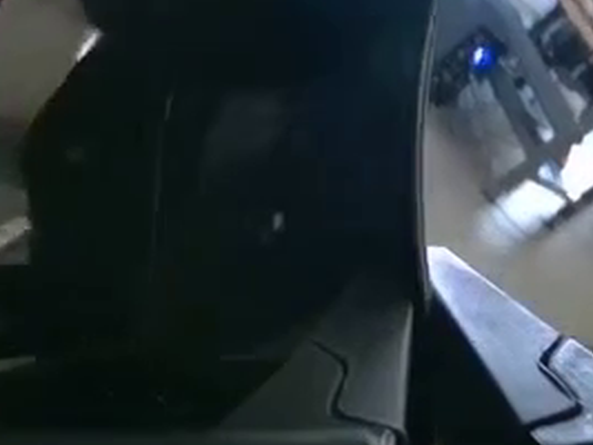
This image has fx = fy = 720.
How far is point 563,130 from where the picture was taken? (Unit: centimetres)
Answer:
about 332.4 centimetres
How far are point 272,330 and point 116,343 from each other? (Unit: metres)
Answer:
about 0.035 metres
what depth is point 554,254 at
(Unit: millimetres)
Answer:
about 3606 millimetres
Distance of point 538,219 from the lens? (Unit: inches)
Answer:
about 147.7 inches
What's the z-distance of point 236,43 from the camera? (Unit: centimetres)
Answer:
about 12.4 centimetres
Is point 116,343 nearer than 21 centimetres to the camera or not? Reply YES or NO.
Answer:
YES
